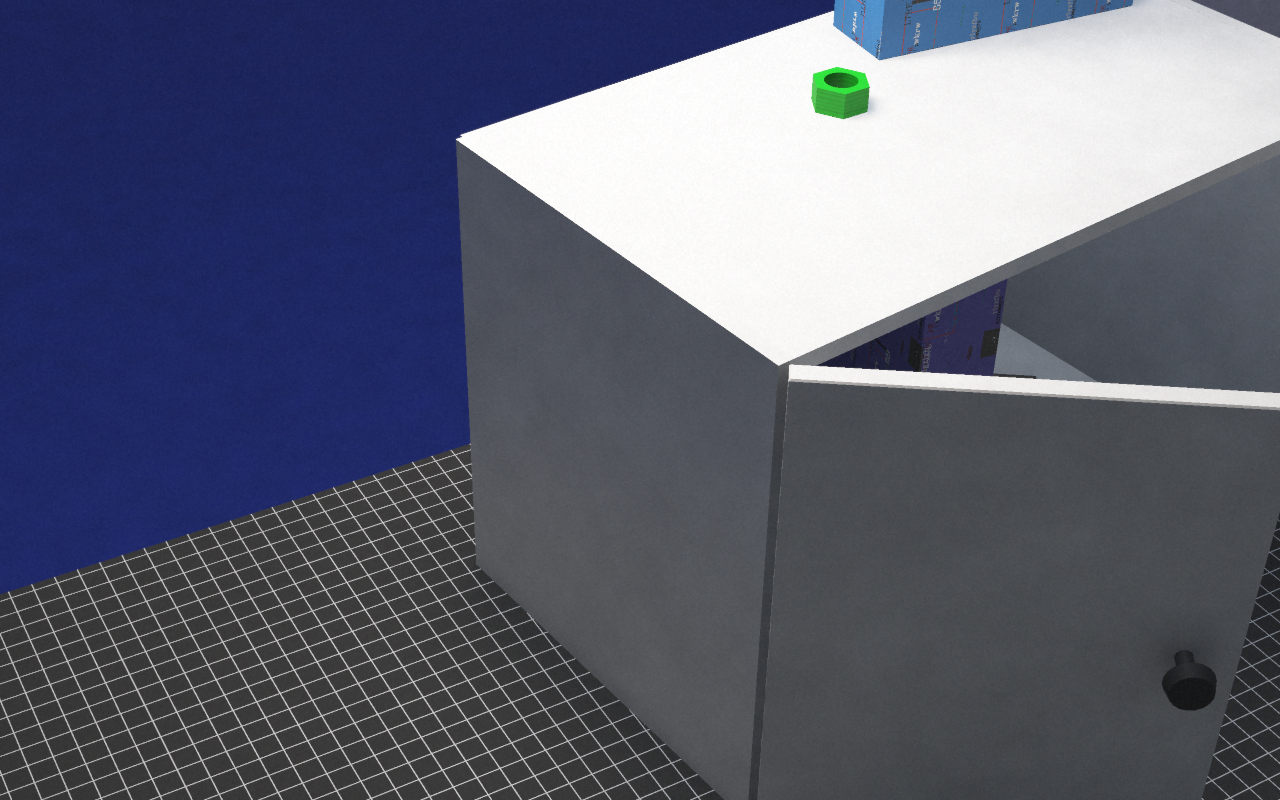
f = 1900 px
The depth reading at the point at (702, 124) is 114 centimeters.
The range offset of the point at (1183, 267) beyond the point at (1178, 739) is 32 centimeters.
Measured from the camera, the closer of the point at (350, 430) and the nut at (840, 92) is the nut at (840, 92).
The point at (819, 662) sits 103 centimeters from the camera.
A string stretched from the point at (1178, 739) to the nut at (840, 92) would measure 42 centimeters.
